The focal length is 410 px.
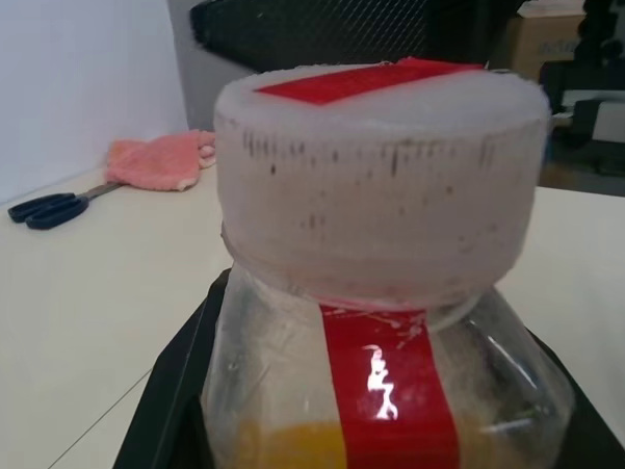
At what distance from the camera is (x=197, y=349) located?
6.7 centimetres

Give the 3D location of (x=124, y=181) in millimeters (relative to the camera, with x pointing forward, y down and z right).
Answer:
(568, -74, -262)

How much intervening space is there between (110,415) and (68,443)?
2.4cm

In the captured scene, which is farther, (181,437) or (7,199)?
(7,199)

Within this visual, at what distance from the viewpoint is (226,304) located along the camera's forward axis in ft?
0.23

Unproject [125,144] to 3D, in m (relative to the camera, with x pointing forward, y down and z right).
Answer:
(0.650, -0.145, -0.298)

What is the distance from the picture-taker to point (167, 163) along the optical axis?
588 mm

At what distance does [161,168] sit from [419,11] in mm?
542

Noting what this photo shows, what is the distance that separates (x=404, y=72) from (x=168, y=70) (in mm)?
781

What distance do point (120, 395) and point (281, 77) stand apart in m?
0.25

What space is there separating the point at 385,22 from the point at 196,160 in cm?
54.3

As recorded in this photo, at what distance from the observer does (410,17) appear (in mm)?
90

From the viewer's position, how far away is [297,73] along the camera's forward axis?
0.07 metres

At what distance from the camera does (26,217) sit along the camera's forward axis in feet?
1.55

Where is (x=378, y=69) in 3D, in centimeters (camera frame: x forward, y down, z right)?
(7.0, -2.8, 1.1)

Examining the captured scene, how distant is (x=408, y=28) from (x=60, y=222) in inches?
19.12

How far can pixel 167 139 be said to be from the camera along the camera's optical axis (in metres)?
0.66

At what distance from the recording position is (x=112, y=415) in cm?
23.9

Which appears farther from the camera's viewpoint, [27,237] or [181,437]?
[27,237]

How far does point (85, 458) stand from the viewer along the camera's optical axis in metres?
0.22
